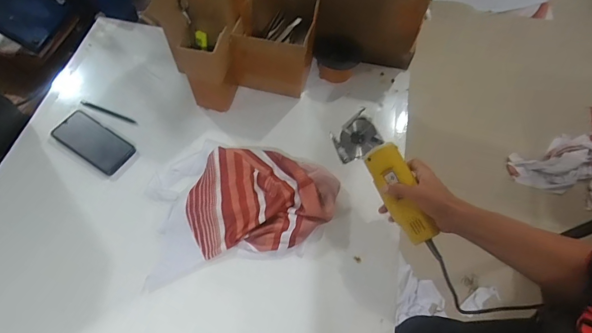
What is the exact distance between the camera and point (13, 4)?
3.005 feet

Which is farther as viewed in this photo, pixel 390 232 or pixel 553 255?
pixel 390 232

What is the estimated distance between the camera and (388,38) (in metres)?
0.85

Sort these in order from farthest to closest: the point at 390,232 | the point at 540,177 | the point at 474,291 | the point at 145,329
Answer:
the point at 540,177 → the point at 474,291 → the point at 390,232 → the point at 145,329

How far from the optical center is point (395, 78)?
851 millimetres

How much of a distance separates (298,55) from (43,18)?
2.448 feet

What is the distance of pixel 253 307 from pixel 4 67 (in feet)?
3.30

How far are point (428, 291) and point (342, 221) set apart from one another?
929mm

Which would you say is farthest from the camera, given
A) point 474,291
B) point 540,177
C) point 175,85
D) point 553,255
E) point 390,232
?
point 540,177

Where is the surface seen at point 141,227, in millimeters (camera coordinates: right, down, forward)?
(-289, 114, 660)

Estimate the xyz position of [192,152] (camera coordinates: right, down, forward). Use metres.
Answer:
(-0.216, -0.029, 0.741)

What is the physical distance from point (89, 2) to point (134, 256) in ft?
2.27

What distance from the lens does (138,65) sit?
33.59 inches

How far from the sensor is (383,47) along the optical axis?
875 millimetres

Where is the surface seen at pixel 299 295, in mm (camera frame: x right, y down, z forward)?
(7, 226, 619)

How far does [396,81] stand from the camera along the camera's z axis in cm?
84.8

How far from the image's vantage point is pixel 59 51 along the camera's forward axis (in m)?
0.98

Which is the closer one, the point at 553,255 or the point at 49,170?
the point at 553,255

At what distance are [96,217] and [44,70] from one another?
0.61 meters

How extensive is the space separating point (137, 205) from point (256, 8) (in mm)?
493

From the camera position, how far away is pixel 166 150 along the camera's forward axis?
73.8cm

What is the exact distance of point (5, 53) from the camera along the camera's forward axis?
0.96m

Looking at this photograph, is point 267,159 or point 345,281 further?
point 267,159
